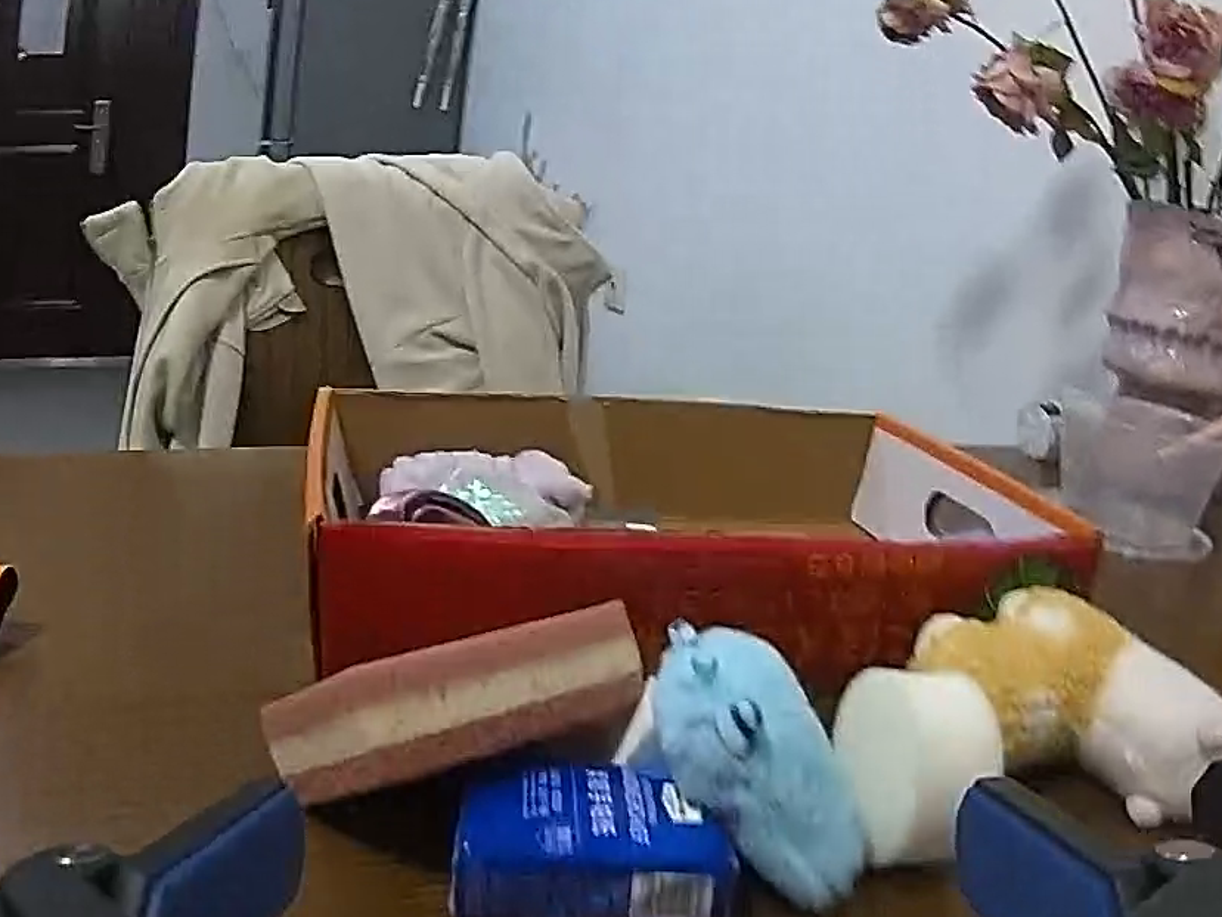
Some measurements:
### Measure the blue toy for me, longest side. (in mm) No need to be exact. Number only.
81

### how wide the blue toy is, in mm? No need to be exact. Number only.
40

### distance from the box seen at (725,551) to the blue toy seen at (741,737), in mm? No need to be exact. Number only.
125

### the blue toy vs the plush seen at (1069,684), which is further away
plush

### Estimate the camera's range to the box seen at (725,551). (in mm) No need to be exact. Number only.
402

